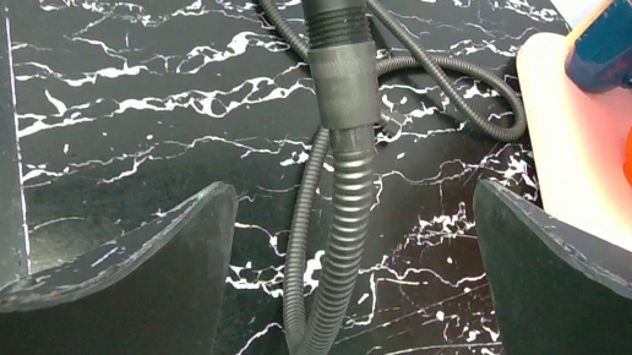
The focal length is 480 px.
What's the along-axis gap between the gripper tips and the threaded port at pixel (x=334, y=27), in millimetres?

38

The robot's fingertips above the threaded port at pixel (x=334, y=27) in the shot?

no

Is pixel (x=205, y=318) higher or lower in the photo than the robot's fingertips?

lower

